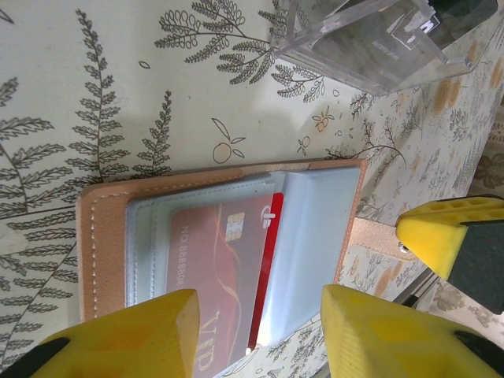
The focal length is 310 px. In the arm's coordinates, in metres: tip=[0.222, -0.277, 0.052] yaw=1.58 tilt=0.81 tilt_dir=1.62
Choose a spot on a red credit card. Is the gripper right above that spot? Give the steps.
Red credit card: at (217, 240)
Where the gripper would land: (205, 264)
Gap right in the image: about 0.006 m
Gap up in the image: about 0.007 m
Image right, in the arm's axes = (cos(yaw), sin(yaw)) = (cos(1.58), sin(1.58)) = (-0.009, 1.000)
Image up, in the arm's axes = (-sin(yaw), cos(yaw)) = (-1.000, -0.009)
Move = gap right * image right + gap up * image up = 0.006 * (-0.009, 1.000) + 0.007 * (-1.000, -0.009) = (-0.007, 0.006) m
New position = tip + move = (0.222, -0.277) + (-0.007, 0.006) = (0.215, -0.271) m
Length of the move = sqrt((-0.007)^2 + 0.006^2) = 0.009 m
Lined up (within 0.02 m)? 0.009 < 0.02, so yes
